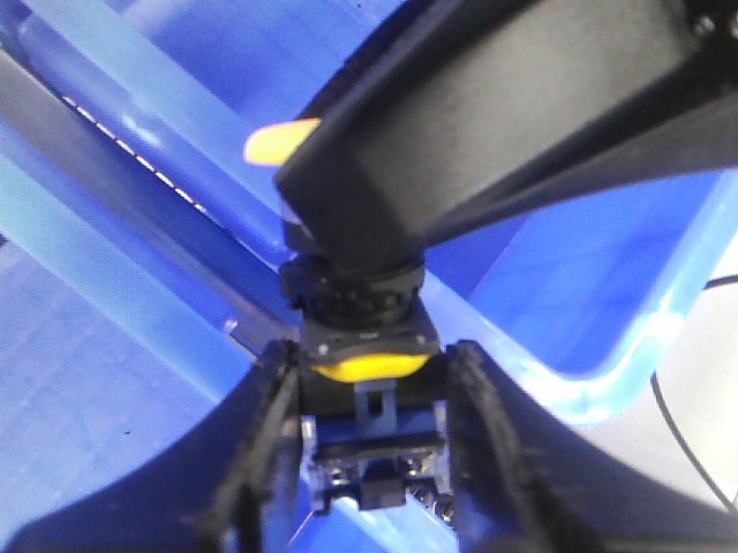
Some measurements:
How far off is the yellow button seen at (369, 366) from the hand's fingertips? (in millimeters) Just the number.
13

